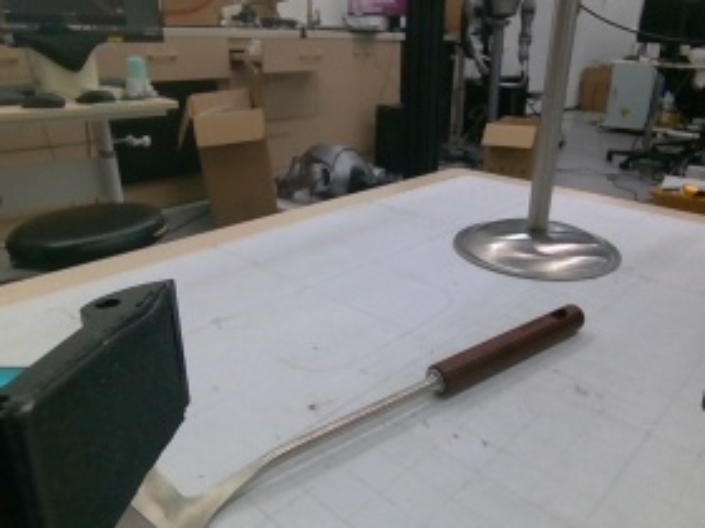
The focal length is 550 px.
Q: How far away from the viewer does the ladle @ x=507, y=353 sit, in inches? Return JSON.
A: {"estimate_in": 12.1}
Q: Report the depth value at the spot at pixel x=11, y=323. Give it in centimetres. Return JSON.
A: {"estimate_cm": 37.6}
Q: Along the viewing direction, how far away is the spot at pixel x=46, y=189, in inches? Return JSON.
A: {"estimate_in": 77.0}
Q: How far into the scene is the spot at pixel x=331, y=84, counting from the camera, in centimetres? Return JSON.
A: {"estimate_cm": 320.5}
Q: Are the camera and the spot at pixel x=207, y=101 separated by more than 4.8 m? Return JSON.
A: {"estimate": false}
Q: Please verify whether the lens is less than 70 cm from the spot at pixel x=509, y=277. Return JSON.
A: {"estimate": true}
